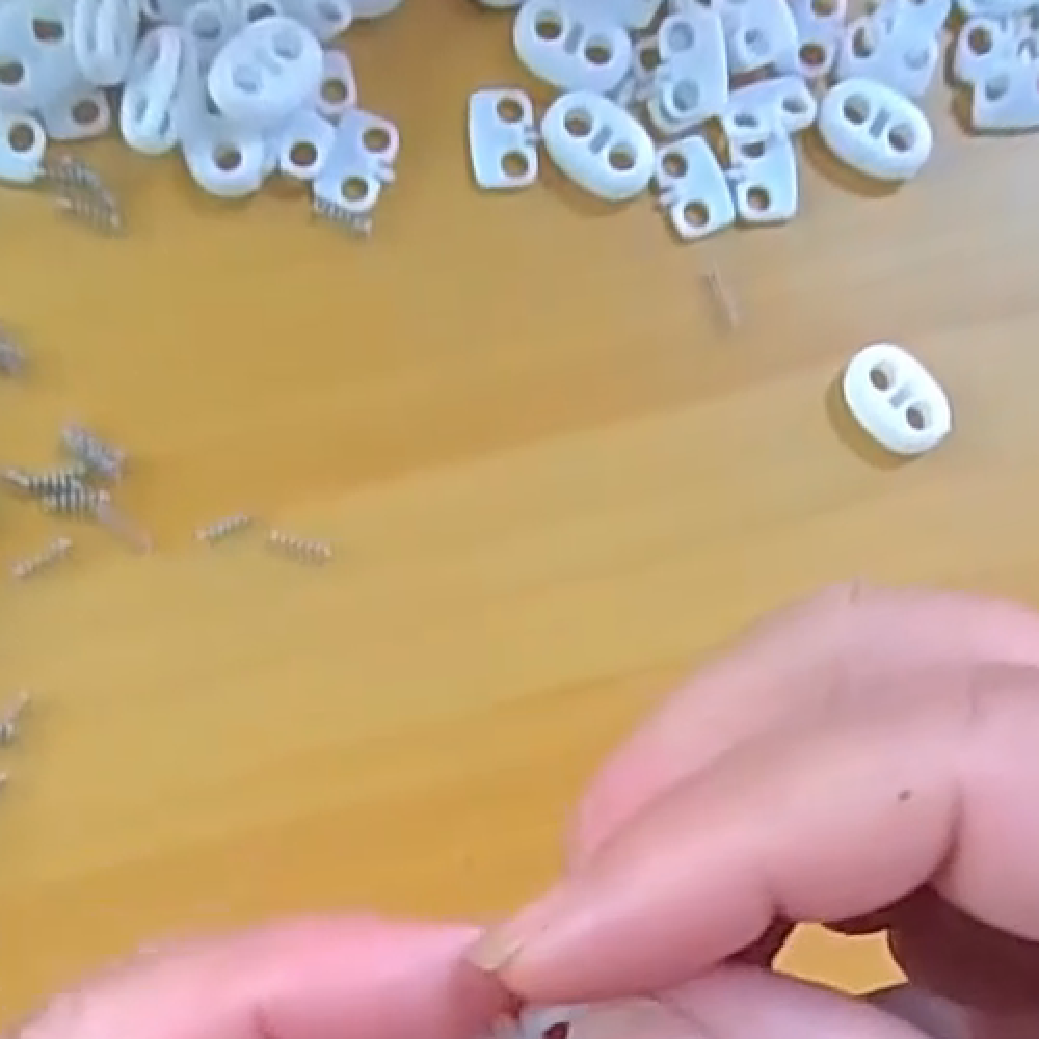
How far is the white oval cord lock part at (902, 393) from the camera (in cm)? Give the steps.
Edge pixels: (854, 354), (938, 446)
True size: about 2.4 cm
Size in pixels = sqrt((938 - 854)^2 + (446 - 354)^2) = 125 px
Focal length: about 1320 px
Distance from the camera = focal length * true size / size in pixels = 1320 * 2.4 / 125 = 25.3 cm
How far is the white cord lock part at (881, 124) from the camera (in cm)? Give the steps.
Edge pixels: (817, 130), (932, 130)
True size: about 2.2 cm
Size in pixels = 932 - 817 = 115 px
Distance from the camera = focal length * true size / size in pixels = 1320 * 2.2 / 115 = 25.3 cm
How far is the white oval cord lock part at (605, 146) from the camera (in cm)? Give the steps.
Edge pixels: (552, 102), (646, 190)
True size: about 2.4 cm
Size in pixels = sqrt((646 - 552)^2 + (190 - 102)^2) = 129 px
Distance from the camera = focal length * true size / size in pixels = 1320 * 2.4 / 129 = 24.6 cm
